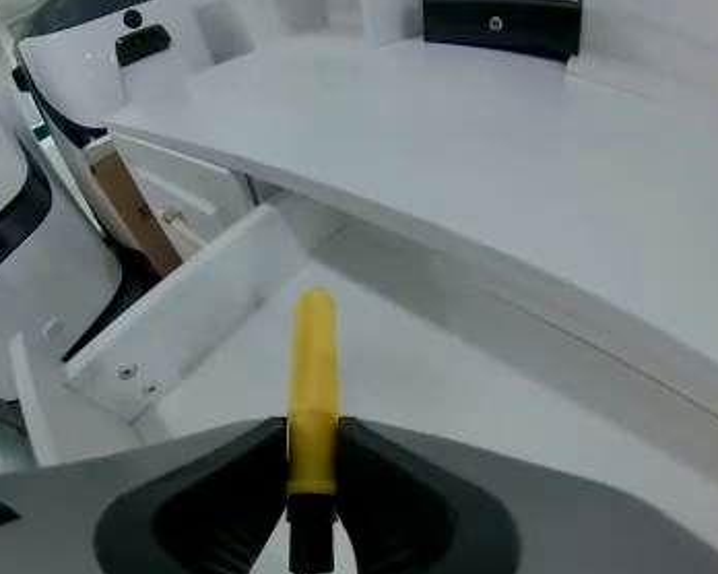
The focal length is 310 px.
Prompt: Figure out the depth difference between the spot at pixel (x=36, y=236) and the closer open white drawer located at (x=520, y=424)
Report lengths in centimeters.
Response: ~31.6 centimeters

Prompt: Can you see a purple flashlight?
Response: nope

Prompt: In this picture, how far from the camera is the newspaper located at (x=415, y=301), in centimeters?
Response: not in view

